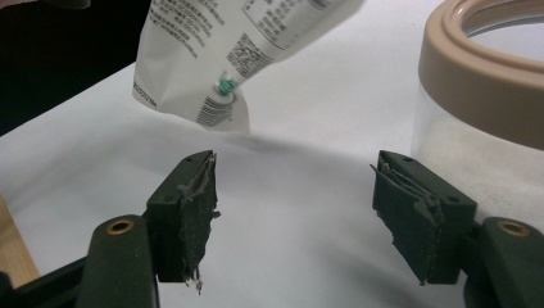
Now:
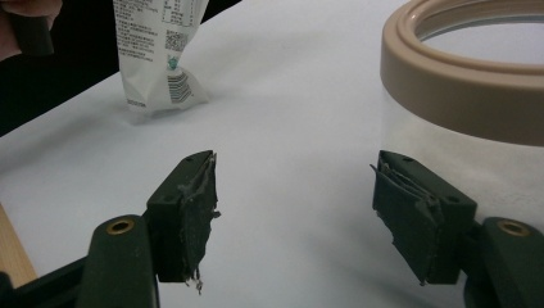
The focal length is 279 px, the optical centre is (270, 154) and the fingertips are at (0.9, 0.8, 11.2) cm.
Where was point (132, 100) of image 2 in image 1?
[141, 89]
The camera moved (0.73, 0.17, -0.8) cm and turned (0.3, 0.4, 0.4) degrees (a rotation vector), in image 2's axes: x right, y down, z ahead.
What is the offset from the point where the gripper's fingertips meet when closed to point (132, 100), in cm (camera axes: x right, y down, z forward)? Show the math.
Match in image 1: (141, 89)
Lens distortion: small
Without the rotation = (141, 89) rotated by (-0.3, -0.4, -0.4) degrees = (138, 91)
Parallax in y = 91 − 100 = -9 px, too small to triangulate
Estimated depth ≈ 26.9 cm
Right of the camera = (x − centre x) × depth / focal length = (132 − 270) × 26.9 / 279 = -13.3 cm
Down from the camera = (y − centre y) × depth / focal length = (100 − 154) × 26.9 / 279 = -5.2 cm
Offset = (right, down, depth) − fingertips = (-13.3, -5.2, 26.9) − (0.9, 0.8, 11.2) = (-14.2, -6.0, 15.7) cm
Between the fingers? no
